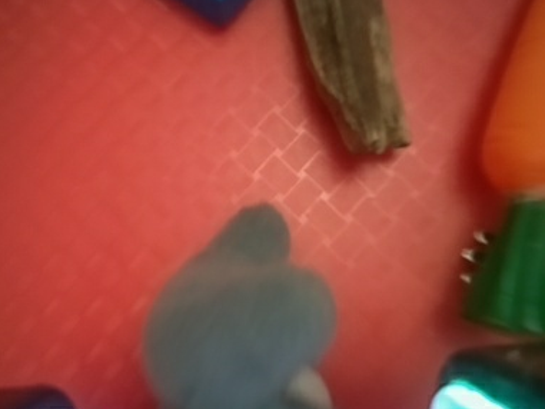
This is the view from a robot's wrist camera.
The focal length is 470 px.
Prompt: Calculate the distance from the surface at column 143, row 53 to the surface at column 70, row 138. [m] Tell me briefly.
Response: Best guess: 0.029 m.

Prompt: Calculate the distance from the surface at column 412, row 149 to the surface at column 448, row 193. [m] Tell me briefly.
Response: Best guess: 0.015 m.

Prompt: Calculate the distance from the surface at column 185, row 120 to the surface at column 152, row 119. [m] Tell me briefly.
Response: Best guess: 0.009 m.

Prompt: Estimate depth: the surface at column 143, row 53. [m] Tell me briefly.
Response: The depth is 0.128 m.

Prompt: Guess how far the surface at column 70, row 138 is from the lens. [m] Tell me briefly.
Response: Roughly 0.124 m from the viewpoint.

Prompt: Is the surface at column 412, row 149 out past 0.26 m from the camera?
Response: No.

